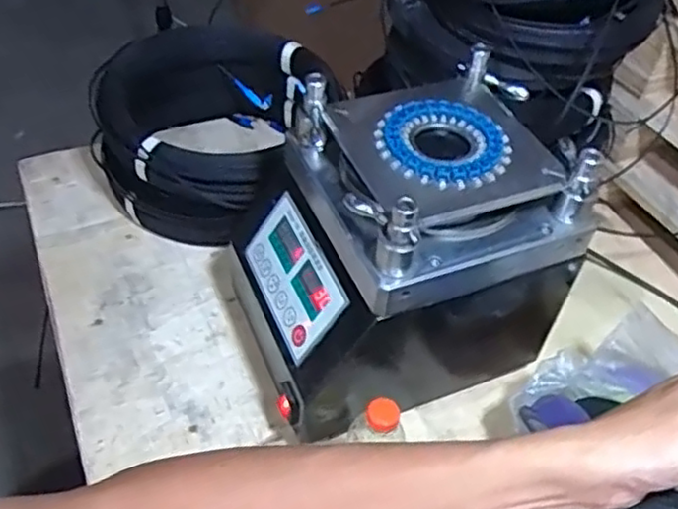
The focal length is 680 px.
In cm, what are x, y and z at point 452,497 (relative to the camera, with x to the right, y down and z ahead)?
(5.9, 12.7, 35.8)

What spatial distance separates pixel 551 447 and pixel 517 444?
0.017 metres

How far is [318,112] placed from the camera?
626mm

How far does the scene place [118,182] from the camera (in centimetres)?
86.0

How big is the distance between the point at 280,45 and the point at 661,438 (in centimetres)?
77.3

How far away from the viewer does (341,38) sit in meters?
1.545

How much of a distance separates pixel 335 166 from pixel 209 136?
466mm

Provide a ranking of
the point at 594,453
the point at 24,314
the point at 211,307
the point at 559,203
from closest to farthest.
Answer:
the point at 594,453
the point at 559,203
the point at 211,307
the point at 24,314

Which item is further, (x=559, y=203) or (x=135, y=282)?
(x=135, y=282)

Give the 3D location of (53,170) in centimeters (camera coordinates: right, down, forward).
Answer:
(-39.7, -11.7, 95.0)

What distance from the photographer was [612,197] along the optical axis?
3.955 ft

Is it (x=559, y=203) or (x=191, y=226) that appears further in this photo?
(x=191, y=226)

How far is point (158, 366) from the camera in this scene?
747 millimetres

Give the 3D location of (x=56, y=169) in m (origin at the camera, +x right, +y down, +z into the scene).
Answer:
(-0.393, -0.118, 0.952)

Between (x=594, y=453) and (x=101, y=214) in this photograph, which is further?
(x=101, y=214)

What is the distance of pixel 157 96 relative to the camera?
1032 millimetres

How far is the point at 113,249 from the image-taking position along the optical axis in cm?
86.7

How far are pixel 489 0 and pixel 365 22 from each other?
27.88 inches

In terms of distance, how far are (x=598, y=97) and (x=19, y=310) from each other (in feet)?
4.718

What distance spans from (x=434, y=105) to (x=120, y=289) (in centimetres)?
43.0

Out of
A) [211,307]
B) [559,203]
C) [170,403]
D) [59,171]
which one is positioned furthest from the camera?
[59,171]

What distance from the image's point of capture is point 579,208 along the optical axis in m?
0.594

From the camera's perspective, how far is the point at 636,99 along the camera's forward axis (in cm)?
103.6
